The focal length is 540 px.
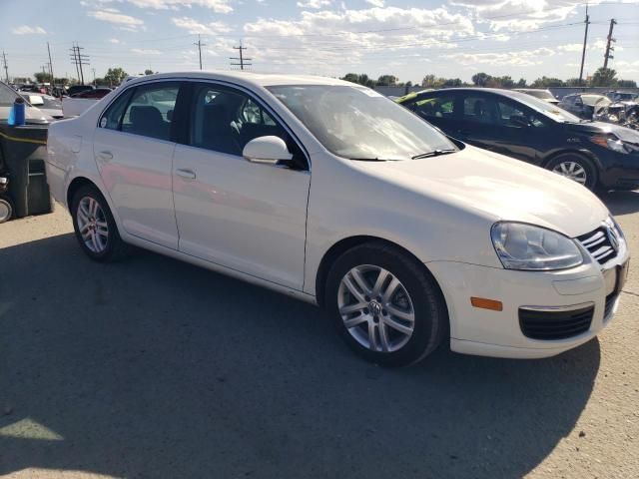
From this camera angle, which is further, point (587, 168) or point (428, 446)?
point (587, 168)

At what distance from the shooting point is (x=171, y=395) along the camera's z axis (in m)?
2.89

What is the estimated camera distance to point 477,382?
10.1 ft

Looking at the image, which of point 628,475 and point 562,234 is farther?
point 562,234

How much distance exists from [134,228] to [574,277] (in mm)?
3281

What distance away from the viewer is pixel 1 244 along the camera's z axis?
5441 mm

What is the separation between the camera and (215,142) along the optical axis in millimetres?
3766

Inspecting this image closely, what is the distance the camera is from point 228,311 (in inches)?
156

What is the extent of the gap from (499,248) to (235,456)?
1604 mm

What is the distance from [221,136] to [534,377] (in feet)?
8.37

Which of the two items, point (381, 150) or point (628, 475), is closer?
point (628, 475)

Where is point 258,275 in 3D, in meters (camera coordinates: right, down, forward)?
(-0.41, 0.24, 3.60)

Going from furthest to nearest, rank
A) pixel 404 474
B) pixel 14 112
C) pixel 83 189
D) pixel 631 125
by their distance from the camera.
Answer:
1. pixel 631 125
2. pixel 14 112
3. pixel 83 189
4. pixel 404 474

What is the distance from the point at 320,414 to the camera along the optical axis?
109 inches

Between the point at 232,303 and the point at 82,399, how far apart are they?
4.68ft

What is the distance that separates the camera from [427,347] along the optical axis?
2.96m

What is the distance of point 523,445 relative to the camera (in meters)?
2.54

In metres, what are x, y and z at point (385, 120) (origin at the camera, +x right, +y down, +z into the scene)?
(0.49, -0.89, 4.00)

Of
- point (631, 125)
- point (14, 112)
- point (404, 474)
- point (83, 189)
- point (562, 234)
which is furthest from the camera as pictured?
point (631, 125)

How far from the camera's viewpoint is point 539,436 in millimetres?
2611

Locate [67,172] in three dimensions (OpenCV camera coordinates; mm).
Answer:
(-2269, -606, 4844)

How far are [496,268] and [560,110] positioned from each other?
706cm

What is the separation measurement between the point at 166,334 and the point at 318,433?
4.72 feet
